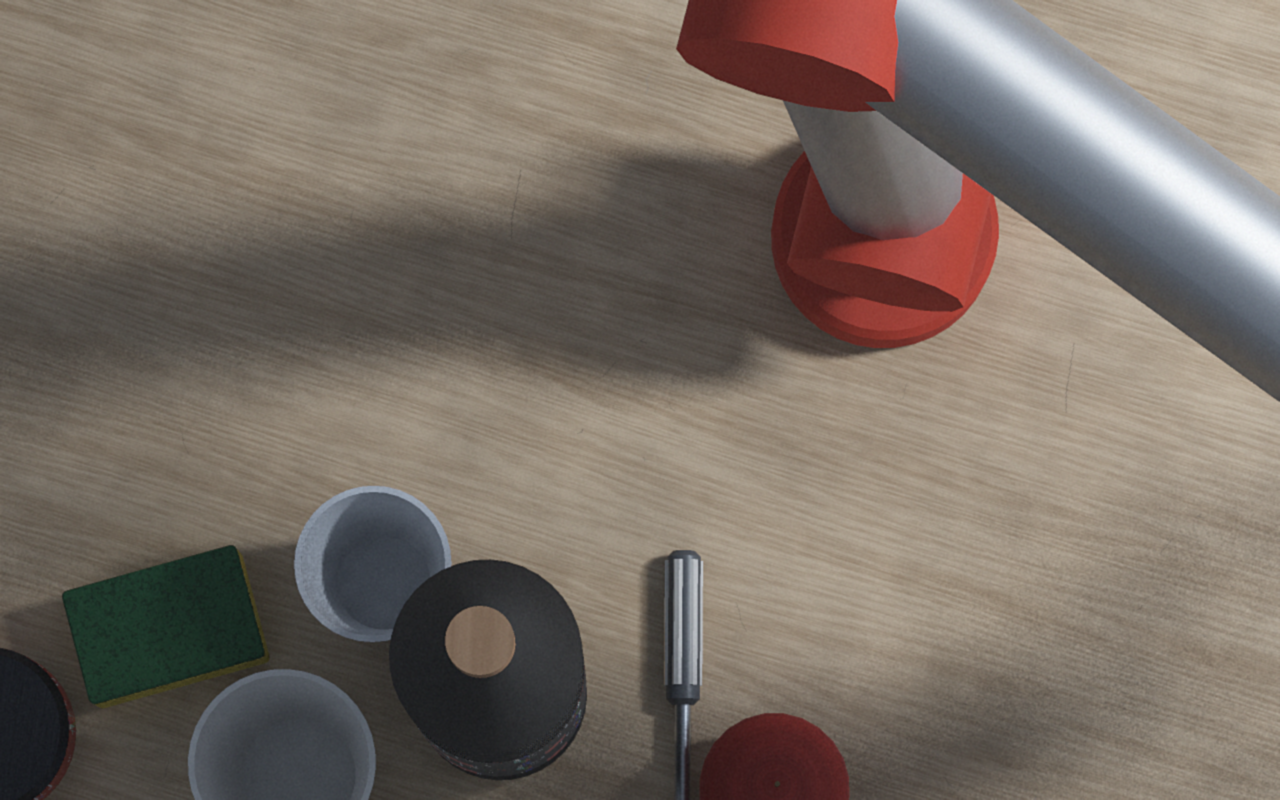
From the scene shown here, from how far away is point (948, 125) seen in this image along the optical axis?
158.5 centimetres

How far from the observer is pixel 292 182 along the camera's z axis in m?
2.102

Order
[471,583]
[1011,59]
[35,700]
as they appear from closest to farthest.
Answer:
[1011,59], [471,583], [35,700]

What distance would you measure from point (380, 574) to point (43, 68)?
320 mm

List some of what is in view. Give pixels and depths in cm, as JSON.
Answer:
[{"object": "cup", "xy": [367, 559], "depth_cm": 206.9}, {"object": "sponge", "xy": [165, 626], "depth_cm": 203.1}]

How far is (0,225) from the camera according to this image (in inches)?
82.60

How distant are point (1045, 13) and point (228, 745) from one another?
570 millimetres

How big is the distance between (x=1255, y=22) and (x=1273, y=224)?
1.755ft

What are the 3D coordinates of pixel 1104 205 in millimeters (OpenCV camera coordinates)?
(183, -76, 1589)

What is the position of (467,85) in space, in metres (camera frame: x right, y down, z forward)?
(-0.090, -0.164, 2.110)

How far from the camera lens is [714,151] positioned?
210.5 cm

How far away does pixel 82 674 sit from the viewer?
2028 millimetres

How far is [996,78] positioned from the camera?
1.576 metres

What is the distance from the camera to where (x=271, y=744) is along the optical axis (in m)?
2.055

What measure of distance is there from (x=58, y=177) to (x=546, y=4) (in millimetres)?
270

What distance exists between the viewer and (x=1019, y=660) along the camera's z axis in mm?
2067

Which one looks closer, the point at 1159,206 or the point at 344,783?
the point at 1159,206

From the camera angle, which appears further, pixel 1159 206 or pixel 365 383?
pixel 365 383
